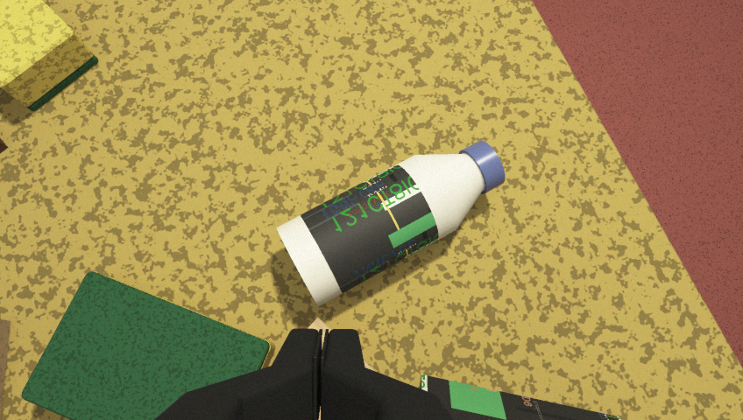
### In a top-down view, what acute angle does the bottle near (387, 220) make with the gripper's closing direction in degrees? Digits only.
30

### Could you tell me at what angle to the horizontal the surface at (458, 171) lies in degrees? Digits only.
26

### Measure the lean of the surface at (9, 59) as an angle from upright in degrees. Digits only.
90

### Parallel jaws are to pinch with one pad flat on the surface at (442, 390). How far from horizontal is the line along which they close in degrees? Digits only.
32

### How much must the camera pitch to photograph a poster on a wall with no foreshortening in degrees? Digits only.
74

